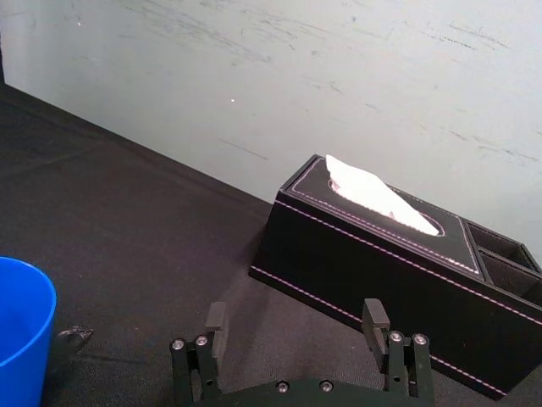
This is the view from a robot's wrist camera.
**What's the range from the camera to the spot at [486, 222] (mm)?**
606 mm from the camera.

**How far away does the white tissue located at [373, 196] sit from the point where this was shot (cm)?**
Roughly 30.0 cm.

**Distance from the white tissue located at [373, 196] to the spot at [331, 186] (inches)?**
It comes to 1.5 in.

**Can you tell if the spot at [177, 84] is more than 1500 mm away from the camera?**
Nope.

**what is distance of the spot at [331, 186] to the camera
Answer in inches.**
Its depth is about 12.2 in.

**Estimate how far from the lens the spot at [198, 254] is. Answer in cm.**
Its depth is about 32.2 cm.

